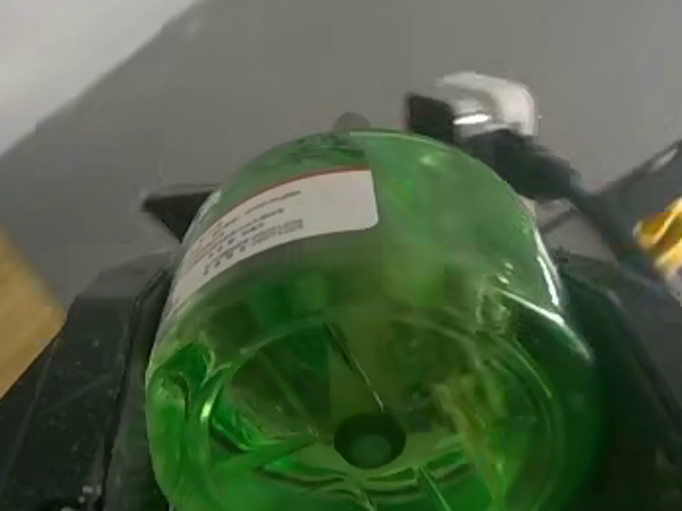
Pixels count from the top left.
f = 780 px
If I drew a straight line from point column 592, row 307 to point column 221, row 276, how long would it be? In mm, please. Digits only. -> 35
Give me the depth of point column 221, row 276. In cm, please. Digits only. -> 6.8
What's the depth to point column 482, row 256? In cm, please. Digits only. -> 6.9
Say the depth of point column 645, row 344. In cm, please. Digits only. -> 6.9
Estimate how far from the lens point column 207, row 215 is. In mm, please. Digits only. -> 83
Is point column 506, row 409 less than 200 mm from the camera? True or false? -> True
